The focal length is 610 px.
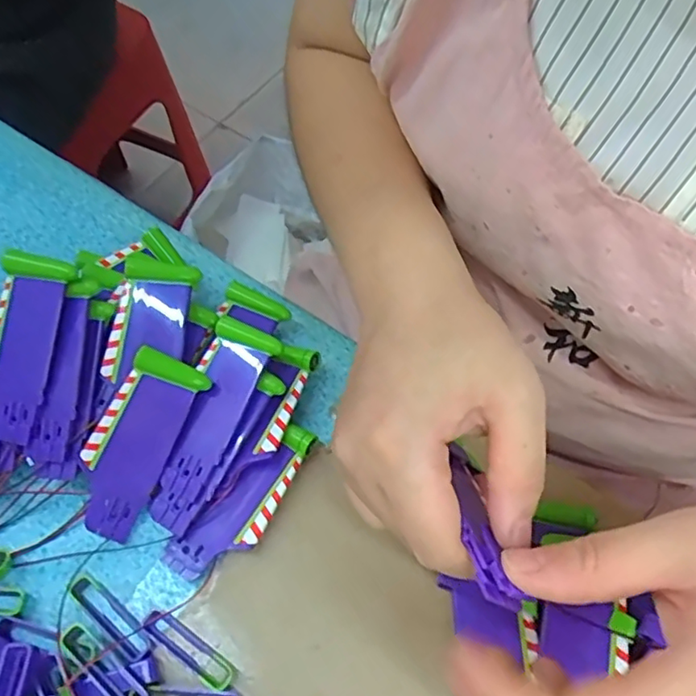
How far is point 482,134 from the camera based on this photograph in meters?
0.247

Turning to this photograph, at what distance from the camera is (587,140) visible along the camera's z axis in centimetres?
22.3

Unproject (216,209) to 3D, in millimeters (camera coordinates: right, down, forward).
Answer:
(-176, -186, 813)

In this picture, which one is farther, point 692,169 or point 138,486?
point 138,486

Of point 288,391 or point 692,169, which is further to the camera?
point 288,391

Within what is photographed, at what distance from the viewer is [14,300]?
0.295 m

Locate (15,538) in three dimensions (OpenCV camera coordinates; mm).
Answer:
(-159, 91, 290)

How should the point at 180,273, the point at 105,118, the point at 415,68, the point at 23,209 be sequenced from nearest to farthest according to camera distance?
1. the point at 415,68
2. the point at 180,273
3. the point at 23,209
4. the point at 105,118

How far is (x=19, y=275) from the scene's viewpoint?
29.3 cm

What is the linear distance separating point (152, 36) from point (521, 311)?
1.062 m

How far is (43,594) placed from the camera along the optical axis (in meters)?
0.282

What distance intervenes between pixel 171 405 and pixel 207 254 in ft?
0.377

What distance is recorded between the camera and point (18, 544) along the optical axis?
29.0 cm

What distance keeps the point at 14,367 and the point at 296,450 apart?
143 millimetres

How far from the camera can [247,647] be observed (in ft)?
0.906

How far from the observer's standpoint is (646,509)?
1.297 feet

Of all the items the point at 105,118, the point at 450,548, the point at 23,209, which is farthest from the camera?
the point at 105,118

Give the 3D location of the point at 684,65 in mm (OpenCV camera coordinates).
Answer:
(116, -98, 210)

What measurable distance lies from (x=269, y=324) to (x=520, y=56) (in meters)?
0.180

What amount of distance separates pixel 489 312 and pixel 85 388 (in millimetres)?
198

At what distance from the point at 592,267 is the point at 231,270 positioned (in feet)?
0.695

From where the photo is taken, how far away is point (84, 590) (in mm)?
281
